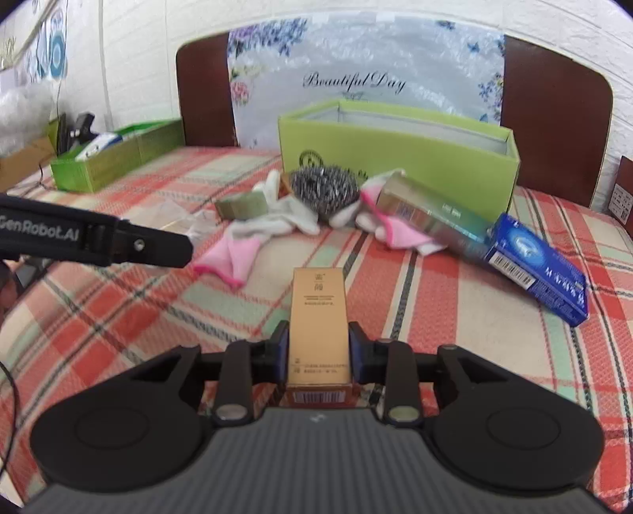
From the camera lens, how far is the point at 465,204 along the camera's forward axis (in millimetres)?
268

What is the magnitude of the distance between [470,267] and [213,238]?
0.248 metres

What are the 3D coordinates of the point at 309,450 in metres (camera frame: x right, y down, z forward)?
(-0.001, 0.036, 0.046)

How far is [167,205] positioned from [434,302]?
34.1cm

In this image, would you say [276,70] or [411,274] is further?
[276,70]

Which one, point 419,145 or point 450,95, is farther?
point 450,95

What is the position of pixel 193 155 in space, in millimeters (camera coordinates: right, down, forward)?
(-250, -204, 536)

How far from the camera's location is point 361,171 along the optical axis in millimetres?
318

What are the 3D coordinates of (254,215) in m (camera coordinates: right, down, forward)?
(-0.062, -0.040, 0.286)

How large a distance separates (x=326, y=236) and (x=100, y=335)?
0.220 meters

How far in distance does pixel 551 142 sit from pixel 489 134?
0.133 meters

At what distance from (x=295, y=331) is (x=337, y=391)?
1.28 inches

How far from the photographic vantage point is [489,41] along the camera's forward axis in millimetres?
292

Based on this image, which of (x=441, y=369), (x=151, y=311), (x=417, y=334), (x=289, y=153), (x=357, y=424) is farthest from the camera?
(x=289, y=153)

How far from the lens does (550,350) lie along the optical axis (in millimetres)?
157

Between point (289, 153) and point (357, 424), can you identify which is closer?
point (357, 424)

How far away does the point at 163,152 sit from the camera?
0.572 m

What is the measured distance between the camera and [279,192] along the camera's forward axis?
13.07 inches

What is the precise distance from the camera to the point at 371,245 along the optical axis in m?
0.264

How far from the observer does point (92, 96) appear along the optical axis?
67.4 centimetres

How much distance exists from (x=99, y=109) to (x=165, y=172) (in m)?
0.615

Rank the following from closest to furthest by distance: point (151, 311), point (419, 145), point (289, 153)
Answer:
point (151, 311) < point (419, 145) < point (289, 153)

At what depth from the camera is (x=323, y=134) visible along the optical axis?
1.033 ft
